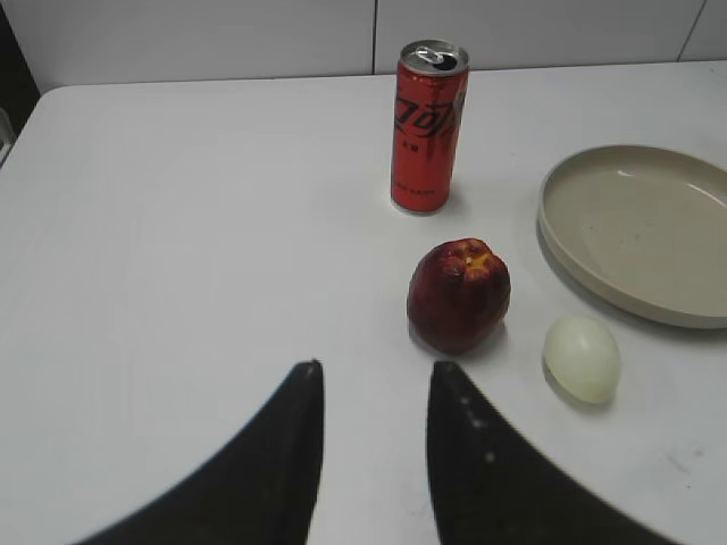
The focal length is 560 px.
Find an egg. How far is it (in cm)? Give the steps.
Position in the image: (581, 358)
Edge pixels: (567, 390), (600, 323)
Apparent size = √((600 − 567)² + (390 − 323)²) = 75 px
Physical size ≈ 4.6 cm
Distance = focal length × physical size / apparent size = 560 × 4.6 / 75 = 34.3 cm
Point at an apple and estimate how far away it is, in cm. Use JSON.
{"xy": [459, 294], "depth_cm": 33.6}
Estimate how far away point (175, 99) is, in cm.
61.8
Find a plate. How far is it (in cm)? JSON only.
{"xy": [567, 243], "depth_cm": 44.2}
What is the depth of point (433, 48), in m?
0.418
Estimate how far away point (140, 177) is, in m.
0.520
